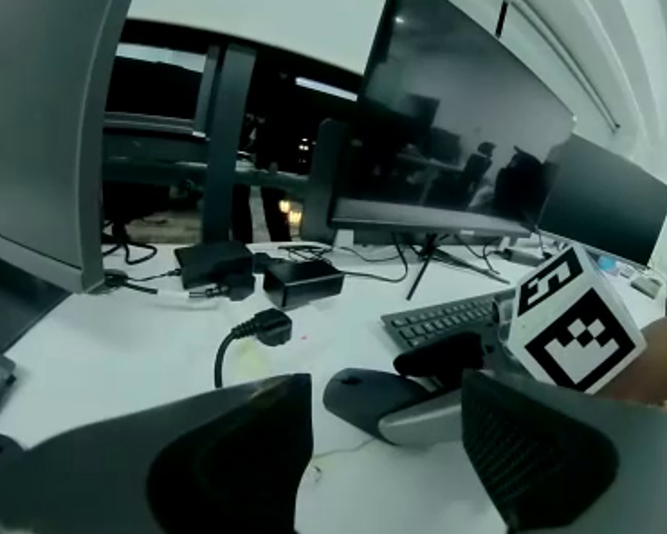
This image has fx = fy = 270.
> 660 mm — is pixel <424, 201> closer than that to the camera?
Yes.
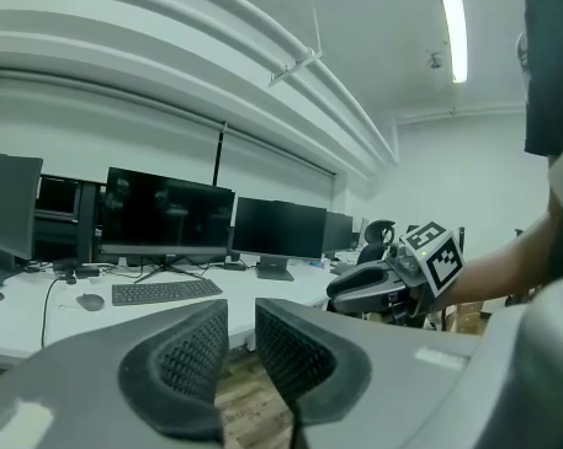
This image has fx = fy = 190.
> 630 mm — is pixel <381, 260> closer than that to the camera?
Yes.
